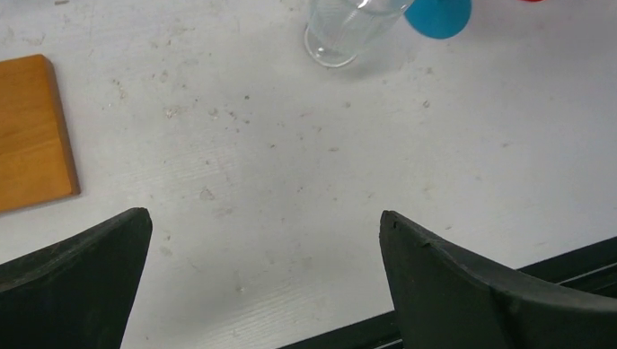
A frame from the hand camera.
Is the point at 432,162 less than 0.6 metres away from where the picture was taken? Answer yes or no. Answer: Yes
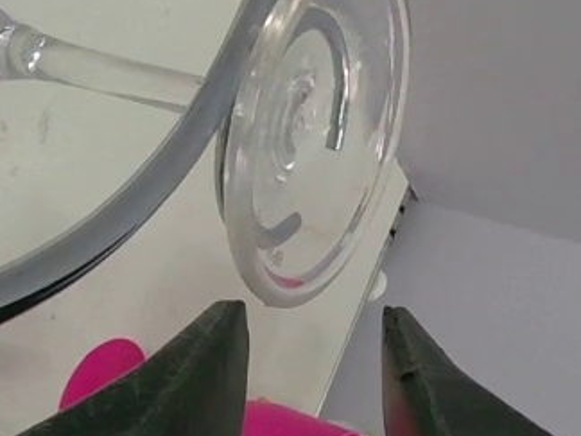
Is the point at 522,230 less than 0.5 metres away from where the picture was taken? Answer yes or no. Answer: No
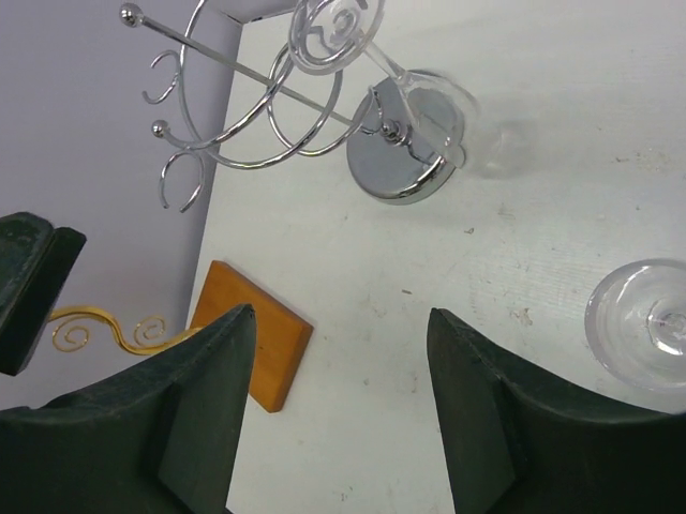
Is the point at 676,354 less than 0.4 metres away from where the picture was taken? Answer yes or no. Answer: Yes
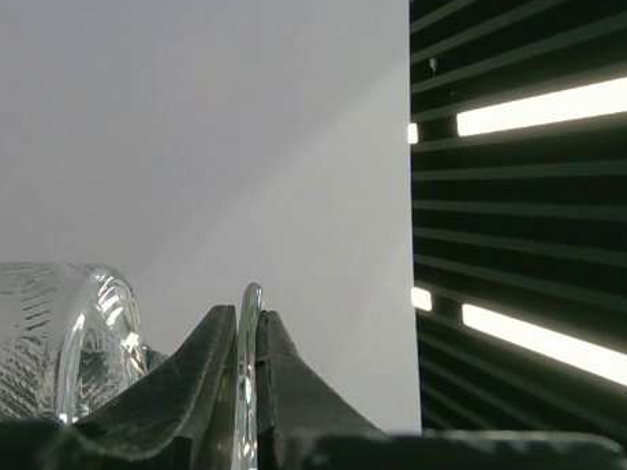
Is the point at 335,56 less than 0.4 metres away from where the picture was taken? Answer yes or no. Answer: No
